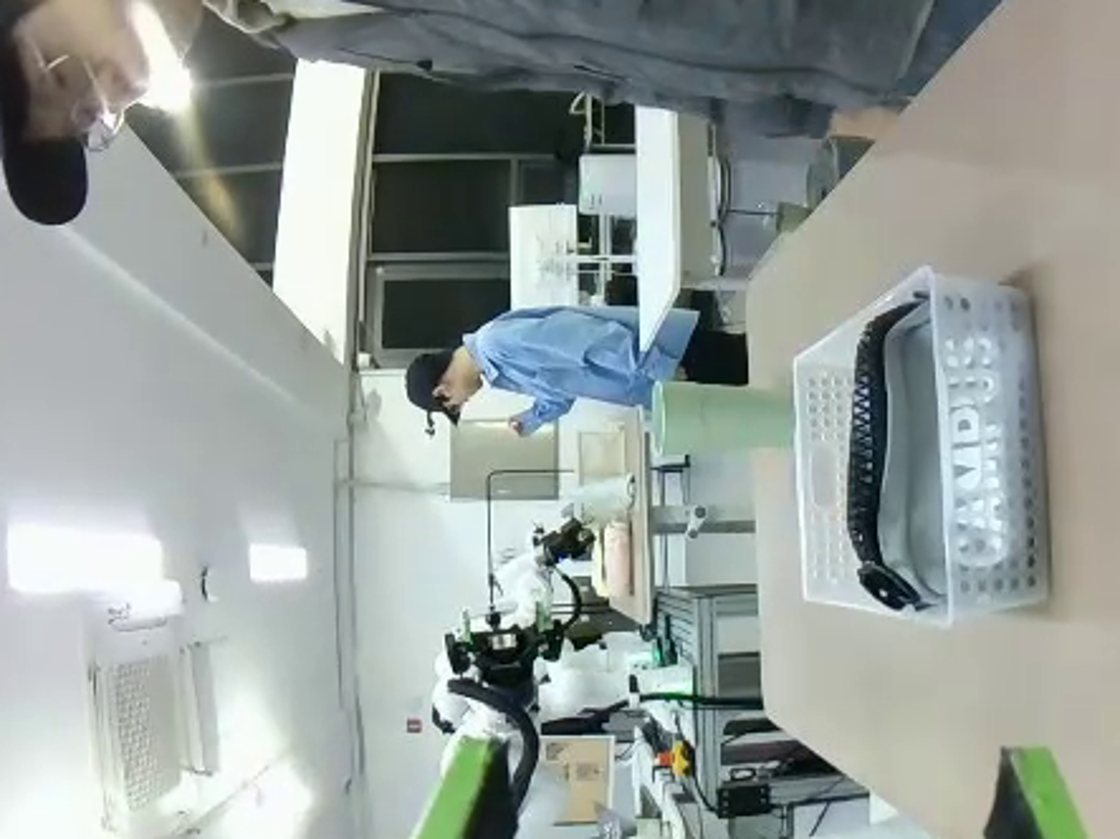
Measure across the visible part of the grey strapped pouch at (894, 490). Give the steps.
Actual size ≈ 17.9 cm
Endpoints: (882, 314), (903, 609)
Apparent size = √((903 − 882)² + (609 − 314)²) = 296 px
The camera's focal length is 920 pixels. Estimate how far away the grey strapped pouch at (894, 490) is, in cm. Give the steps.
Distance from the camera = focal length × actual size / apparent size = 920 × 17.9 / 296 = 55.6 cm
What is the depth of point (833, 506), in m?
0.753
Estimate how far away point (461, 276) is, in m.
5.231
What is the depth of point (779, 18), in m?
0.601
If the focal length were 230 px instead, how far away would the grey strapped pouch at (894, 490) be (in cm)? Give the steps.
Distance from the camera = focal length × actual size / apparent size = 230 × 17.9 / 296 = 13.9 cm
